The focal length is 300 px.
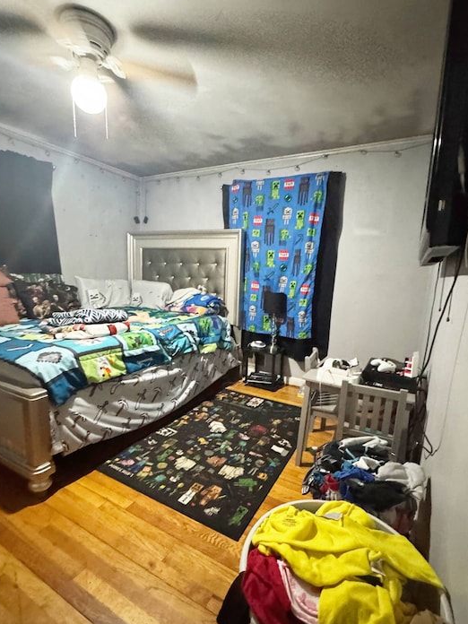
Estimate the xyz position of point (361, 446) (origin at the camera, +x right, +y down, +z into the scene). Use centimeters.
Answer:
(61, 64, 138)

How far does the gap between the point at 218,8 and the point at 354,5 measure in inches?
23.2

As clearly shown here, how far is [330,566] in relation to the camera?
2.10 feet

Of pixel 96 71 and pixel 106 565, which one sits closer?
pixel 106 565

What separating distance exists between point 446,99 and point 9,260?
340 cm

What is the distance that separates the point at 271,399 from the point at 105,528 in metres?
1.75

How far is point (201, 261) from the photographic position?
3.56 meters

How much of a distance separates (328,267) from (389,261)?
1.79 feet

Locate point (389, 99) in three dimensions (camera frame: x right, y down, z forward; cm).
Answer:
(101, -138, 199)

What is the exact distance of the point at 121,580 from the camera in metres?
1.17

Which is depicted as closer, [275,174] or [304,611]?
[304,611]

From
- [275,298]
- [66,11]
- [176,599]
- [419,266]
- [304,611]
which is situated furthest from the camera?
[275,298]

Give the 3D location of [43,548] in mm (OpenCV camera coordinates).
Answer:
(-821, 1024, 1294)

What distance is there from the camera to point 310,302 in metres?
3.03

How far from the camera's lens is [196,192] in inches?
145

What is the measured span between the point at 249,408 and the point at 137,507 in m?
1.29

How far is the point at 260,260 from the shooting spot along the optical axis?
128 inches

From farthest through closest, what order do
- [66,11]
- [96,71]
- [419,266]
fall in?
1. [419,266]
2. [96,71]
3. [66,11]

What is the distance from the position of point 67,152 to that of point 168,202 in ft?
3.70

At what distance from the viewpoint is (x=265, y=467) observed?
185 centimetres

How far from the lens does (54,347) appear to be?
5.77 feet

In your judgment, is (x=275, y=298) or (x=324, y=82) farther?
(x=275, y=298)

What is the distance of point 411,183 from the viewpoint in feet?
8.46
